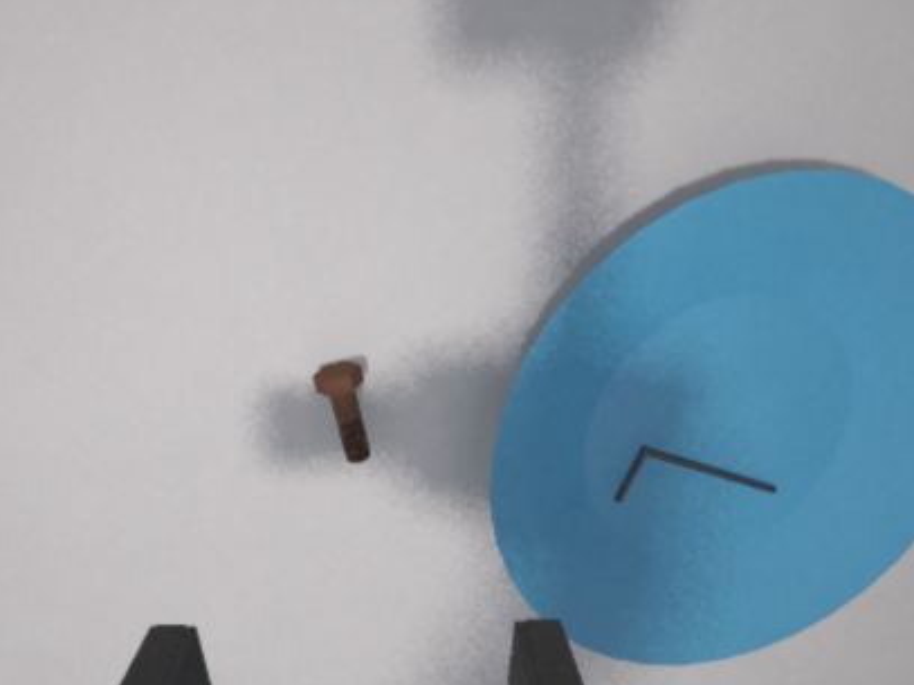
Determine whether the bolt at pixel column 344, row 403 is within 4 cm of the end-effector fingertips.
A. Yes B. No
B
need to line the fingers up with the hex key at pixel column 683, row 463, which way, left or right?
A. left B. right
B
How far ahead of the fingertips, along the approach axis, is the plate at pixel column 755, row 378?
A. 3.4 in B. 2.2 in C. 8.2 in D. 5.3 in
D
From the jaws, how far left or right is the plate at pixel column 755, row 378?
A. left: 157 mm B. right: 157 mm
B
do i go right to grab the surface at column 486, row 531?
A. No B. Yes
B
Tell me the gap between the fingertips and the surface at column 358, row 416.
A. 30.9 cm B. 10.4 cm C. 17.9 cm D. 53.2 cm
B
